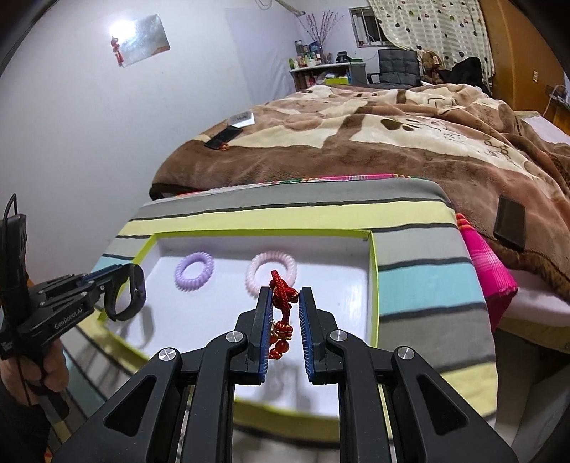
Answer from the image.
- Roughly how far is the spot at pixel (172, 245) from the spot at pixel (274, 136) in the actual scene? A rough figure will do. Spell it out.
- five hundred seventy-five millimetres
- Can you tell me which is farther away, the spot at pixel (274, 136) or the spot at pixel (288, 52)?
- the spot at pixel (288, 52)
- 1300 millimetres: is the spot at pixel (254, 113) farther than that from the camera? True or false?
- false
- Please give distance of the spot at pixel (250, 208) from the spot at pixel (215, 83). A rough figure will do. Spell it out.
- one thousand seven hundred twenty-three millimetres
